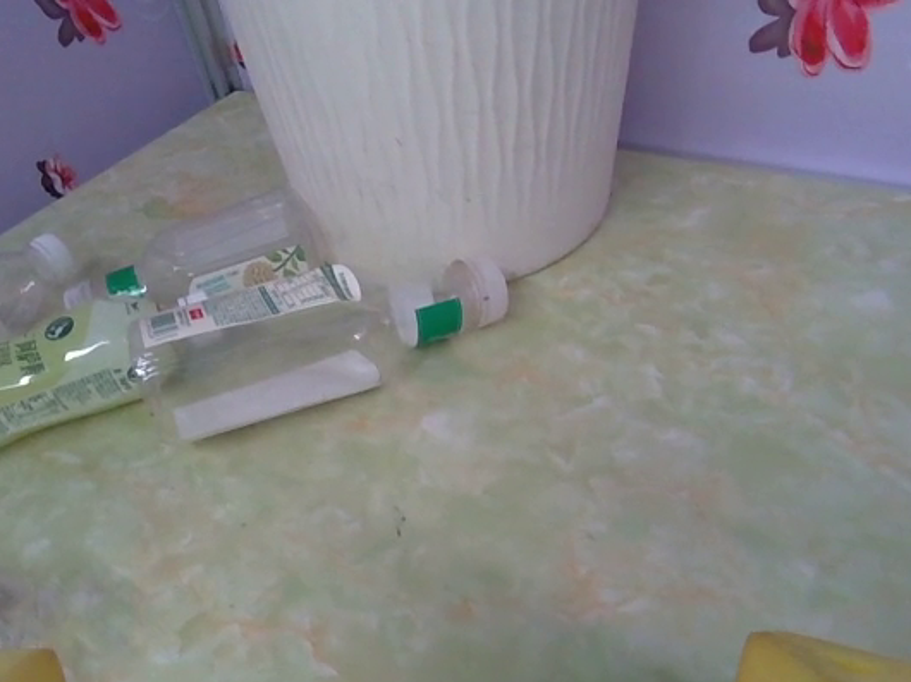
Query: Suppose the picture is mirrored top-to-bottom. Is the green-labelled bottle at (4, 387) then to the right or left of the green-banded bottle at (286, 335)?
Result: left
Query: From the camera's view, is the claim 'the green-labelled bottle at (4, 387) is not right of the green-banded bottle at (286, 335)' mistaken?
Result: no
